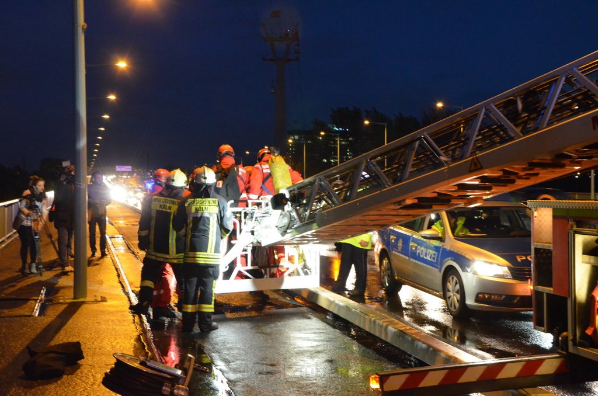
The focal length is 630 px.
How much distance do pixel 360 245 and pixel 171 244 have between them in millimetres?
3213

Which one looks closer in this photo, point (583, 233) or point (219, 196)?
point (583, 233)

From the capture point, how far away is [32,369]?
5660 millimetres

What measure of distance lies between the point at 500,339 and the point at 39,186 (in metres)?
8.35

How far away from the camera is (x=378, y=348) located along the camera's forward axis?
714 cm

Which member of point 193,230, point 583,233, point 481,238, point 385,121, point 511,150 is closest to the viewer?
point 583,233

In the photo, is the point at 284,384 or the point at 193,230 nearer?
the point at 284,384

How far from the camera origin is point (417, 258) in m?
9.79

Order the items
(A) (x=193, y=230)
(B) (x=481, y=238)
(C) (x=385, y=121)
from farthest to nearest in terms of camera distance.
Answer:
(C) (x=385, y=121), (B) (x=481, y=238), (A) (x=193, y=230)

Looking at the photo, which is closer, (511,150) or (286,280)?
(511,150)

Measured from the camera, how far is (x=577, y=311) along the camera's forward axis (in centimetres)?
482

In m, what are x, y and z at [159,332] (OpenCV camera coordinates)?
(-1.73, 1.66, 7.84)

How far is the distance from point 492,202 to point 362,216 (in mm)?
3359

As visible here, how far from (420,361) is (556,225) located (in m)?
2.36

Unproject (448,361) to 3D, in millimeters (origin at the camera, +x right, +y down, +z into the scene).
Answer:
(1391, 1522, 5891)

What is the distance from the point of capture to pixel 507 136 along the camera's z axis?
5949mm

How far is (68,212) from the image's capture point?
12.6m

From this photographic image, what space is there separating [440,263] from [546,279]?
3.94 metres

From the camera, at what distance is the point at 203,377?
6.00 m

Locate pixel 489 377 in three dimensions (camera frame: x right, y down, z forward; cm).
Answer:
(134, 126, 445)

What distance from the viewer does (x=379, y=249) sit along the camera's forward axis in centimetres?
1130

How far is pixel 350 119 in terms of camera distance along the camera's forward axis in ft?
259

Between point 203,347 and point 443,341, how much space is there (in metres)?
2.69
